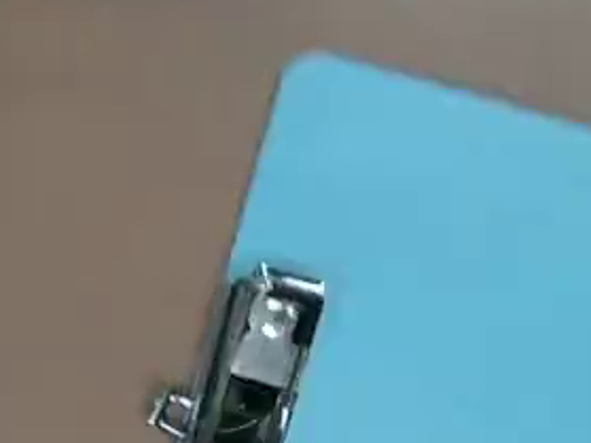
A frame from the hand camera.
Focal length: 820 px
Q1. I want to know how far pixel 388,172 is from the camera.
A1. ~24 centimetres

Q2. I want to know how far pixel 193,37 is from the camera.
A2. ~24 centimetres

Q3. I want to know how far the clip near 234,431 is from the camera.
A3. ~23 centimetres

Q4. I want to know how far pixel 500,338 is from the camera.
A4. ~24 centimetres

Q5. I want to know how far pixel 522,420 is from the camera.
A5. ~25 centimetres

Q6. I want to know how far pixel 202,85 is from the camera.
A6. ~24 centimetres

